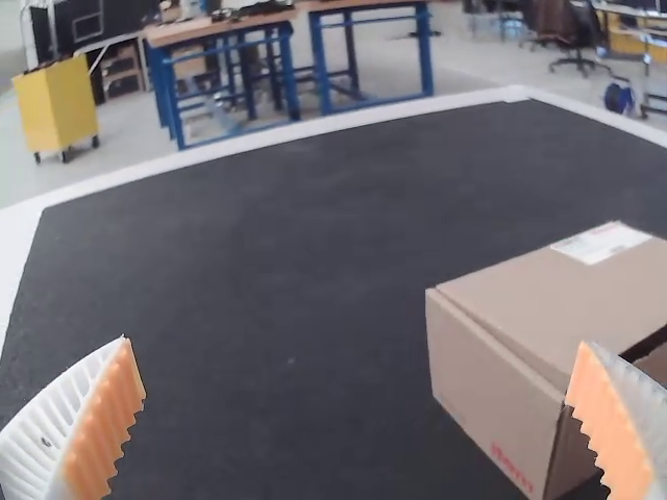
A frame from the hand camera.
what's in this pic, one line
A gripper's view of a brown cardboard box on a black surface, with a workshop in the background.
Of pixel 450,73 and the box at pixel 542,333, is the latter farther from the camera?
nope
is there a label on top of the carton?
Yes, there's a white label on its top.
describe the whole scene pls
A cardboard box sits on a dark mat with a white border, on the right side of the view. Two ribbed gripper fingers with orange pads show at the bottom left and bottom right. Behind the mat is a workshop area with blue-framed tables, a yellow cart on casters and some office chairs.
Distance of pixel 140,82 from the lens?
6.73 meters
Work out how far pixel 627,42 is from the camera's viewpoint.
4.91 meters
